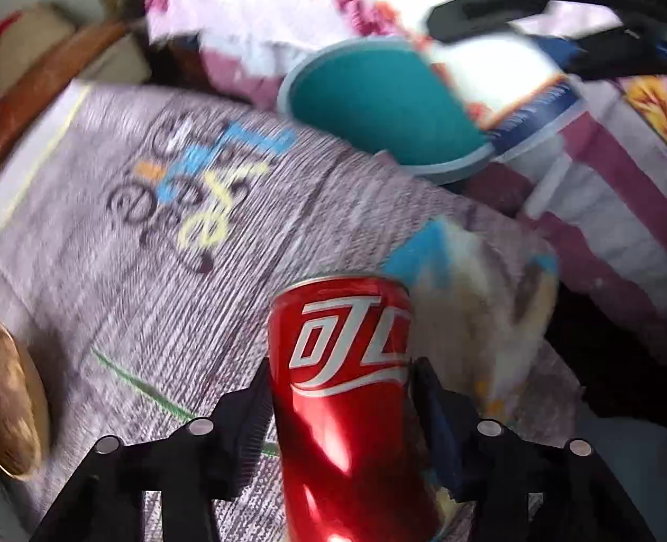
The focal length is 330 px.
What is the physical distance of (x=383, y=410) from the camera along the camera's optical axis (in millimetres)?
90

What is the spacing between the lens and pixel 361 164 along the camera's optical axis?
18.5cm

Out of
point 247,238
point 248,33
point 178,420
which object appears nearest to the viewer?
point 178,420

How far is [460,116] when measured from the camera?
1.194 ft

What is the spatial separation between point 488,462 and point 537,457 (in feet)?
0.053

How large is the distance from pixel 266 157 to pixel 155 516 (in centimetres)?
21.2

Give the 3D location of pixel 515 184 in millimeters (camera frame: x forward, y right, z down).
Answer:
(428, 277, -135)

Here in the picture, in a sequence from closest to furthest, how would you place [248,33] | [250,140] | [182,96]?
1. [250,140]
2. [182,96]
3. [248,33]

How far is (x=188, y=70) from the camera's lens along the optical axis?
29.48 inches

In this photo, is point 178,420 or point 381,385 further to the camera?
point 178,420

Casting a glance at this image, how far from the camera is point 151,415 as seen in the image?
13.3 cm

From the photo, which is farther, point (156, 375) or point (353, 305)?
point (156, 375)

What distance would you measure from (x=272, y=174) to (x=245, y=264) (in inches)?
2.22

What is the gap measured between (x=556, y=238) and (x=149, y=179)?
0.530 metres

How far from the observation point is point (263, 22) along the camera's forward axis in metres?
0.409

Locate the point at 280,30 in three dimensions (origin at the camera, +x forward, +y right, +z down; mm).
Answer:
(411, -87, -384)

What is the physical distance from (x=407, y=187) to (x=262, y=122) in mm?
109

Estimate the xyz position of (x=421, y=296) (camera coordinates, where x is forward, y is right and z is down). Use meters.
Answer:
(0.148, 0.041, 0.012)

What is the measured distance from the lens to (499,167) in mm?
430

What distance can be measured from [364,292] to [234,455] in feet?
0.202

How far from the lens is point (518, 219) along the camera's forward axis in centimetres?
41.1

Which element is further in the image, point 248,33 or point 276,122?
point 248,33

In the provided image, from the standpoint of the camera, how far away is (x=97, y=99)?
0.240m
